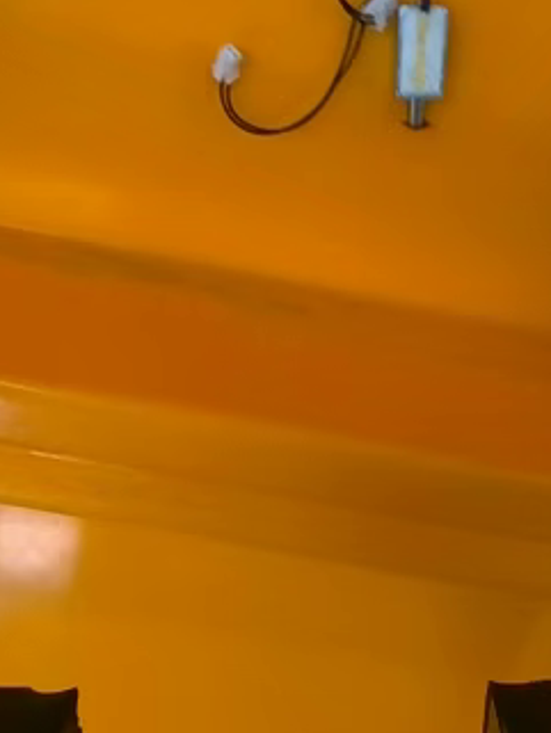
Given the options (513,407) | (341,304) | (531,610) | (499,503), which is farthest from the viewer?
(531,610)

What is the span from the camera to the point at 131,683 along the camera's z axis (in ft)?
0.984

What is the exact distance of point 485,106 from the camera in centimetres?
21.3

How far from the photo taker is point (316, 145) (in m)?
0.218

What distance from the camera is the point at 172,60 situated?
21.0cm

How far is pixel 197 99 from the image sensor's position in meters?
0.214

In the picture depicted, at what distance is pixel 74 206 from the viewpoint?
0.746 feet

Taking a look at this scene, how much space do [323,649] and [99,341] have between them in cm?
14.4

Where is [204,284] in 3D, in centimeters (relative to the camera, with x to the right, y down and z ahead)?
(-1.8, -2.1, 23.0)

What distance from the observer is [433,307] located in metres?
0.237

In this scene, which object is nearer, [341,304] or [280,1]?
[280,1]

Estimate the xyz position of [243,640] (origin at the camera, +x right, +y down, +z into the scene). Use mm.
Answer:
(-10, 86, 290)

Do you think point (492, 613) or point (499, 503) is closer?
point (499, 503)

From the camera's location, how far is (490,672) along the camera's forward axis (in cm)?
29.4

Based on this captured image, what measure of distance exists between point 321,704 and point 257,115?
19.3cm

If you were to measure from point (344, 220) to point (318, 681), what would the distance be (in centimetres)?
15.5

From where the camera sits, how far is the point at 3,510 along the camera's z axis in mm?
271

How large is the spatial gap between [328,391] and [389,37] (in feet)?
0.278

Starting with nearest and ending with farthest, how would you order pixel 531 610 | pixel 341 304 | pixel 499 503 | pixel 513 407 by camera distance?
pixel 499 503 → pixel 513 407 → pixel 341 304 → pixel 531 610

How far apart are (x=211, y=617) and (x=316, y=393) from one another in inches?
4.71

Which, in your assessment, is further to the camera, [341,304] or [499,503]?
[341,304]

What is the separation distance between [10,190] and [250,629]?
0.153m

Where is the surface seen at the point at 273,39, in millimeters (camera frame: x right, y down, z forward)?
(-1, -77, 207)
